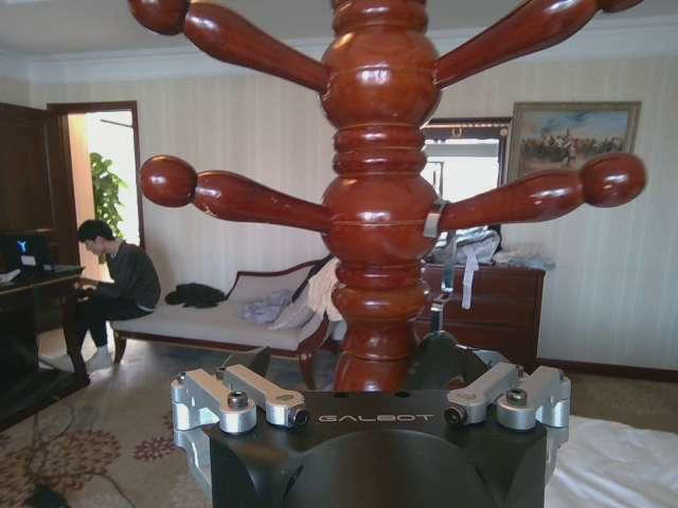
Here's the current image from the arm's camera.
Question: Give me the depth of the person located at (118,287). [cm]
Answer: 306.0

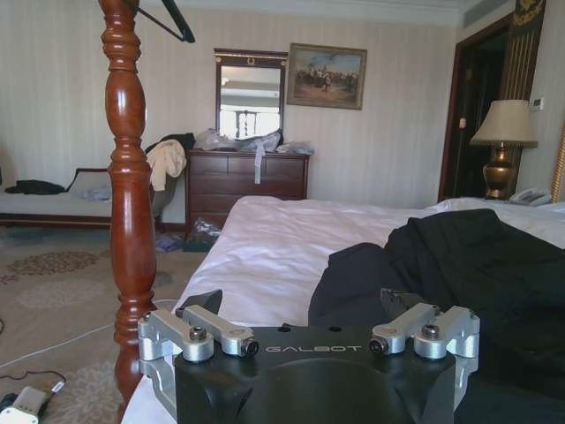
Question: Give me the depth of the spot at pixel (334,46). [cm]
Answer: 364.2

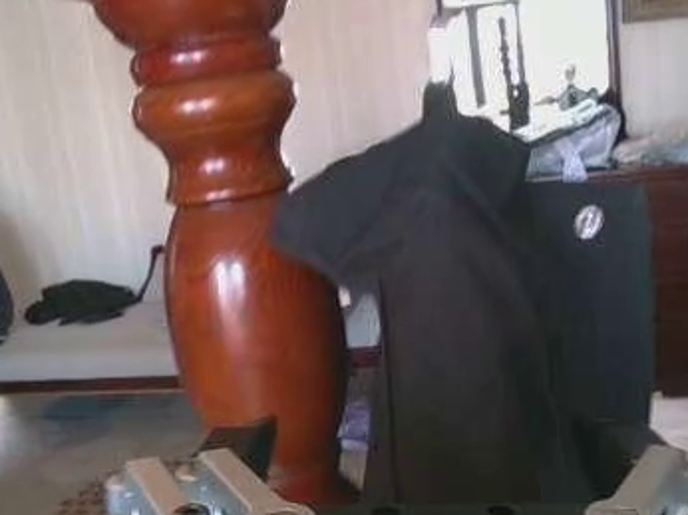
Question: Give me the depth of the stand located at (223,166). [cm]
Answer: 34.3

